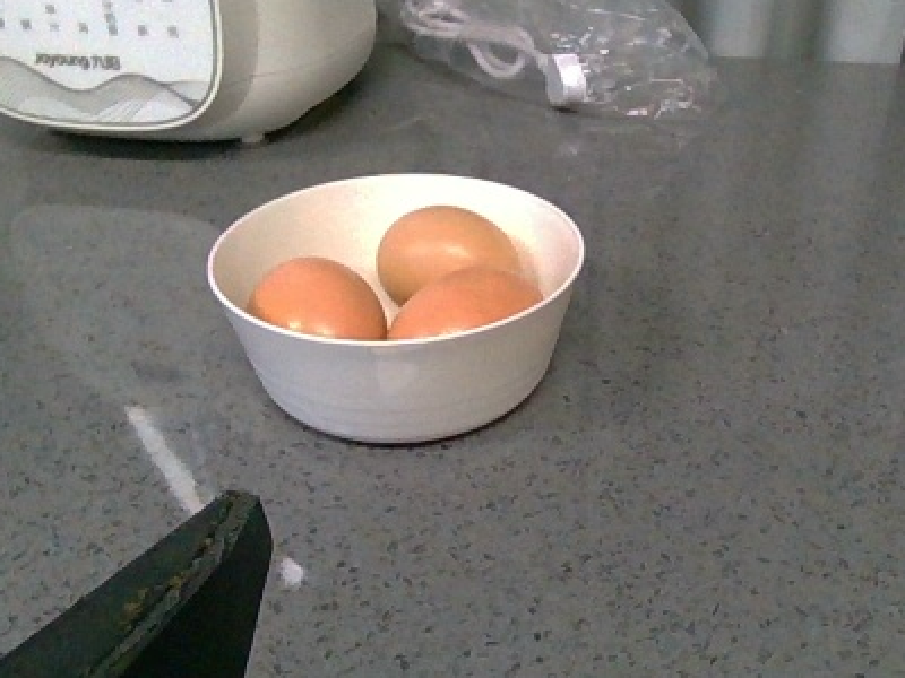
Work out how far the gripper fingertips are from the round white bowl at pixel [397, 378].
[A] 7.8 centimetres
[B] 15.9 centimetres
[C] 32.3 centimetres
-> [B]
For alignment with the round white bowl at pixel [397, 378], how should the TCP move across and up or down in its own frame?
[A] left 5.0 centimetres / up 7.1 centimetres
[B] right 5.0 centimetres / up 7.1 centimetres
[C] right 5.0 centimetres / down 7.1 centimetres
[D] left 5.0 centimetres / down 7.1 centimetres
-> [D]
